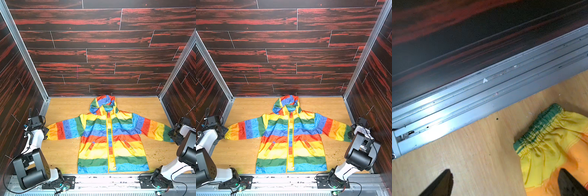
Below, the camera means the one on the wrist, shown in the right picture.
Query: The grey aluminium side rail at 492,87 — left of the gripper or not? Return a boolean.
Result: true
Query: How much do the fingers need to go left or right to get in line with the green-and-yellow elastic cuff at 537,130, in m?
Result: 0.058 m right
Query: Report the depth value at the green-and-yellow elastic cuff at 537,130. I need it in m.
Result: approx. 0.190 m
Query: how far do I still have to push forward to be even with the grey aluminium side rail at 492,87
I need it in m.
Result: approx. 0.138 m
